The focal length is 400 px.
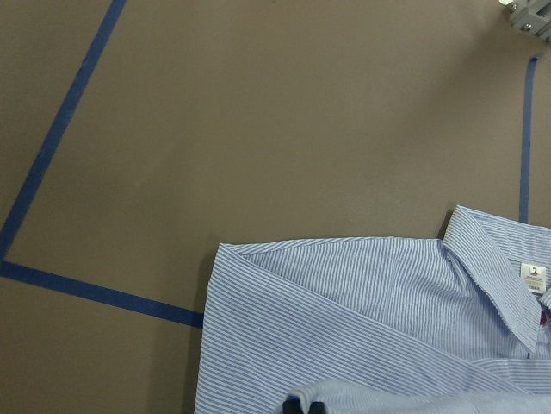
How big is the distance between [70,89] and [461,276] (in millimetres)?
333

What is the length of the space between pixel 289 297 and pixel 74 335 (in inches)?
5.64

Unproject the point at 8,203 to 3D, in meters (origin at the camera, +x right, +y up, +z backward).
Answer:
(-0.177, 0.004, -0.264)

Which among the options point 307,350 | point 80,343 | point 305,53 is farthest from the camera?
point 305,53

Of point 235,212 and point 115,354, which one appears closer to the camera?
point 115,354

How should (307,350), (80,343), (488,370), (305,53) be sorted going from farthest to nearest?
(305,53), (488,370), (307,350), (80,343)

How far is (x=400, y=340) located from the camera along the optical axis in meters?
0.297

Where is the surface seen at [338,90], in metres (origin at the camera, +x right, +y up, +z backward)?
(0.055, 0.104, -0.353)

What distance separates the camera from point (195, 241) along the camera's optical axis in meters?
0.287

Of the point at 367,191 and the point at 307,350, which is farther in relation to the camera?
the point at 367,191

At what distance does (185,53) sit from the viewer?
32.6 cm

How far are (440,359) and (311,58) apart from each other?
268mm

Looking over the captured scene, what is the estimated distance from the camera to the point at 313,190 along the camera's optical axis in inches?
12.63

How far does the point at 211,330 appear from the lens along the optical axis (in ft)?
0.889

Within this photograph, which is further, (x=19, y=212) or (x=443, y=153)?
(x=443, y=153)

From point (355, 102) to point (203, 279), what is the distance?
0.201 metres

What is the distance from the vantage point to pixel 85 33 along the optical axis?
31.0 cm

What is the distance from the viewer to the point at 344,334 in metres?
0.291

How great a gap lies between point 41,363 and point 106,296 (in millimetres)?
53

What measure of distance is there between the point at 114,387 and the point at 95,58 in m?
0.237

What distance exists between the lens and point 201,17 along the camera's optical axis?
339 millimetres

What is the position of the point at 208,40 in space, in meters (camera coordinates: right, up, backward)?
(-0.056, 0.141, -0.335)

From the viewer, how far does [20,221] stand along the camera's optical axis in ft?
0.863
